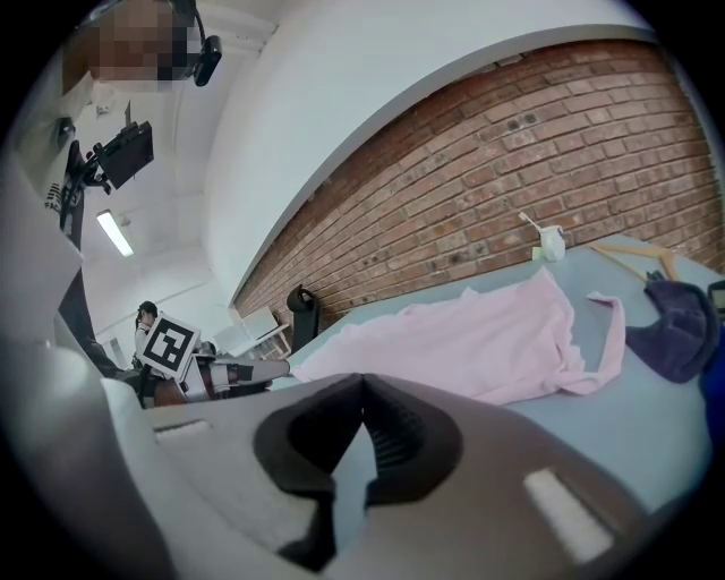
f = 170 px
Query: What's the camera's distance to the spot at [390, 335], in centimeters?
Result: Approximately 43.5 centimeters.
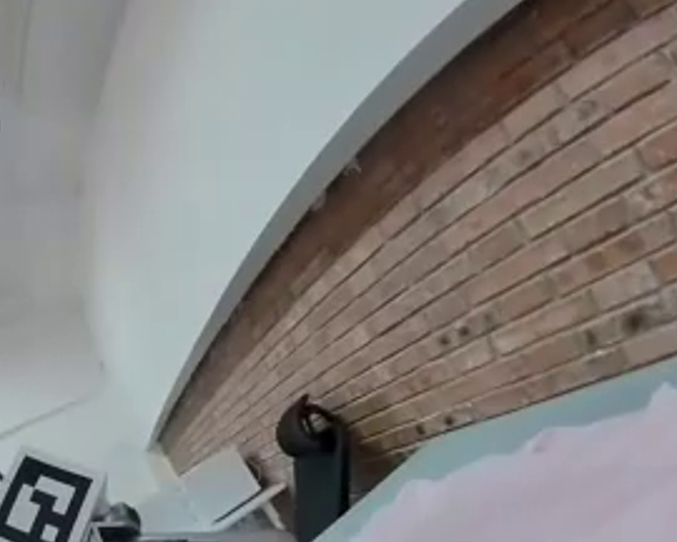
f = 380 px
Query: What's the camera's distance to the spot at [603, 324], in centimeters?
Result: Approximately 54.6 centimeters.
